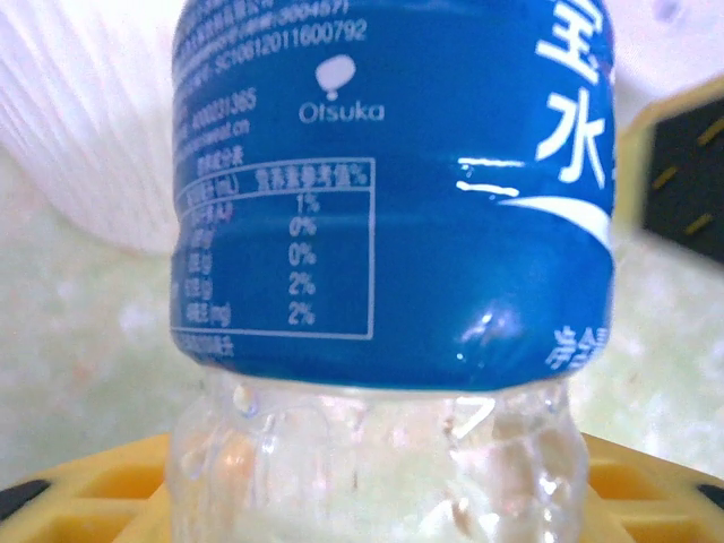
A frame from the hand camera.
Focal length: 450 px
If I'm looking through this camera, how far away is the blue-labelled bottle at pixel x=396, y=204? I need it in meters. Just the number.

0.059

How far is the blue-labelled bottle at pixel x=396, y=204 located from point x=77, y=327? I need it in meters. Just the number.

0.272

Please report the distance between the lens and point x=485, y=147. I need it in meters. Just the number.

0.061

